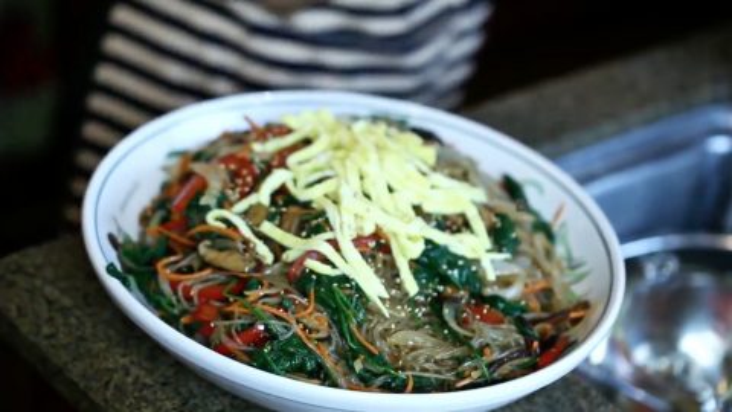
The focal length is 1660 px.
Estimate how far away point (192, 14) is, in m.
1.259
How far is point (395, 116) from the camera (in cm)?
112.4
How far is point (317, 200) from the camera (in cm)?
97.6
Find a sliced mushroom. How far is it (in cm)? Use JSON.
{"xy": [227, 257], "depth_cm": 96.4}
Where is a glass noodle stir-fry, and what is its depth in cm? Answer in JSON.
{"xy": [356, 258], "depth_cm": 94.1}
